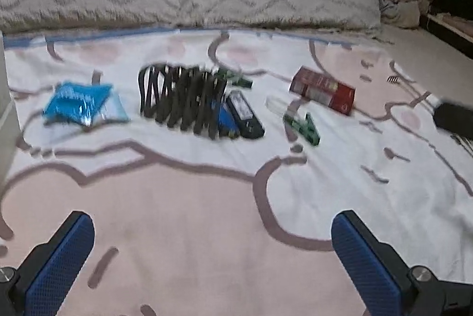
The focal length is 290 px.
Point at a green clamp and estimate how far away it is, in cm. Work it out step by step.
Position in the image: (235, 79)
Edge pixels: (216, 70), (251, 87)
Span in pixels = √((251 − 216)² + (87 − 70)²) = 39 px
Real span ≈ 5.4 cm
Distance from the camera = focal length × real span / span in pixels = 290 × 5.4 / 39 = 40.2 cm
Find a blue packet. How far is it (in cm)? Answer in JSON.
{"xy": [78, 104], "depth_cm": 28.0}
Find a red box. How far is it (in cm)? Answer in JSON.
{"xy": [311, 85], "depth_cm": 35.5}
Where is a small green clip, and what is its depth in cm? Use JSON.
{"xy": [306, 129], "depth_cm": 29.8}
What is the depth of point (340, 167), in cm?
26.0
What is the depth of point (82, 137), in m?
0.267
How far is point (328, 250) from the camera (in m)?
0.184
